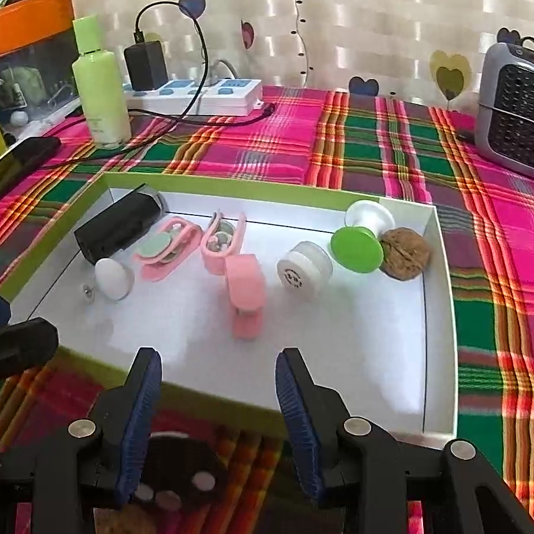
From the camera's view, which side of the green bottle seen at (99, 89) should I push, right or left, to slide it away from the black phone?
left

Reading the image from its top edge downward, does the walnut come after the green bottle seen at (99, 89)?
yes

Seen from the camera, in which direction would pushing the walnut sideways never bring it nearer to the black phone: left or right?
right

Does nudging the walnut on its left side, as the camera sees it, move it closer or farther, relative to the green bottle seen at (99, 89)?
farther

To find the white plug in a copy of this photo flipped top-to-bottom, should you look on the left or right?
left

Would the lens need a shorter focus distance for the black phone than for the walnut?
no

